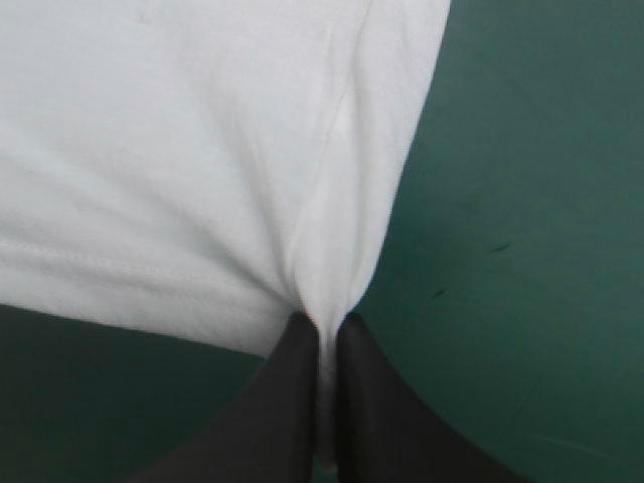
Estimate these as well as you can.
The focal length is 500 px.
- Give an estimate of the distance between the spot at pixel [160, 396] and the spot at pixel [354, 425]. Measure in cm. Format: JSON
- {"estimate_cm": 18.7}
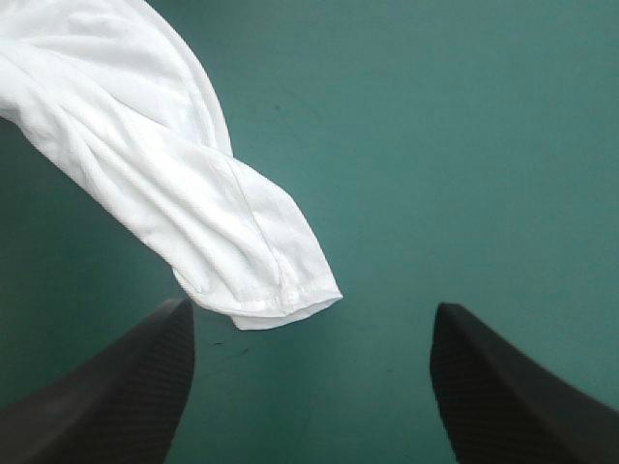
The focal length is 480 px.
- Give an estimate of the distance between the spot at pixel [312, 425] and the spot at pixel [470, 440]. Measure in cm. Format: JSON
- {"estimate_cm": 25.4}
